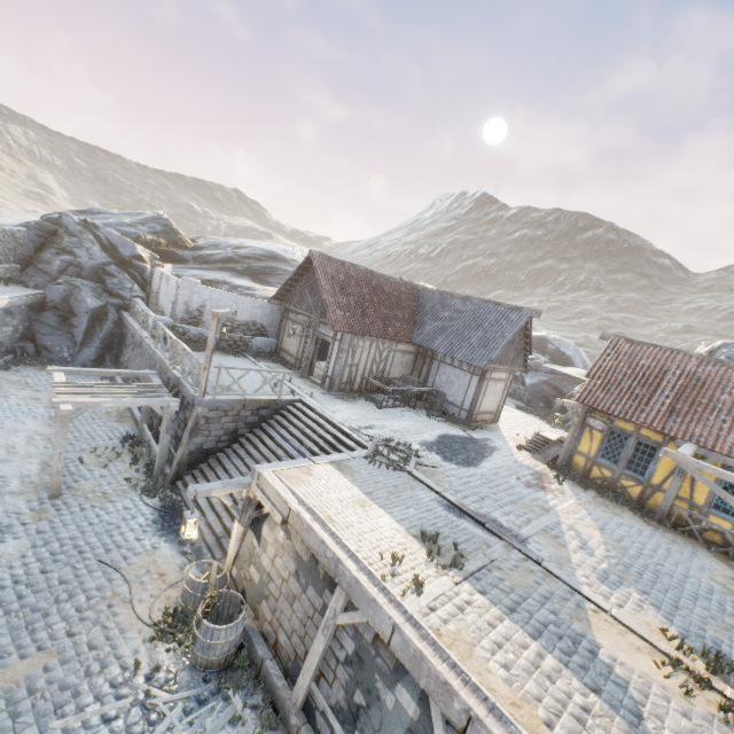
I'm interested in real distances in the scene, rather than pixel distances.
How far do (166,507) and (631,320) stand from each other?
8693 cm

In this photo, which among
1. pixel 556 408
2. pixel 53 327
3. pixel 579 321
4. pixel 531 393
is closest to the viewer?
pixel 53 327

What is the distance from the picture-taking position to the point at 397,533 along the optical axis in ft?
26.5

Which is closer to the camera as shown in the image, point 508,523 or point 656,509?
point 508,523

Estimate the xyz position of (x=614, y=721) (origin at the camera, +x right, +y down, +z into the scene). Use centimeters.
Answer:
(348, 499, 516)

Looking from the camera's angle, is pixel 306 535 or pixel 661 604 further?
pixel 661 604

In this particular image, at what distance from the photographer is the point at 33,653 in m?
6.96

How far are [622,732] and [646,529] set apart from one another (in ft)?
28.0

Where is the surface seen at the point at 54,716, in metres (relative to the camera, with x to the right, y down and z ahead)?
(-5.26, 5.88, 6.18)

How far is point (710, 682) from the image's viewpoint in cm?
614

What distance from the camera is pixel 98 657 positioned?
717cm

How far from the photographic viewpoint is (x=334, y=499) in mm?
8719

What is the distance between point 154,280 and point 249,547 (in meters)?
18.6

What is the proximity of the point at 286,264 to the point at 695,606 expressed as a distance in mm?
33216

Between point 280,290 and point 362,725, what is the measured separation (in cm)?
1696

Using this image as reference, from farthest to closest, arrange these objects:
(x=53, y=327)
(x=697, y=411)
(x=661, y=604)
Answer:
(x=53, y=327), (x=697, y=411), (x=661, y=604)

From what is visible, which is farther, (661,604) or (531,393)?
(531,393)

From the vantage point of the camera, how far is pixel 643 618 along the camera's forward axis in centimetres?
746

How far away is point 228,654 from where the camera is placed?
24.4 ft

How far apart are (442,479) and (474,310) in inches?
419

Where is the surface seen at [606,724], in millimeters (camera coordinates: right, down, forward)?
(3324, 4966, 5102)

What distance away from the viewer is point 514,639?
610 centimetres

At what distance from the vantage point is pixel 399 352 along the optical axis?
1906 cm
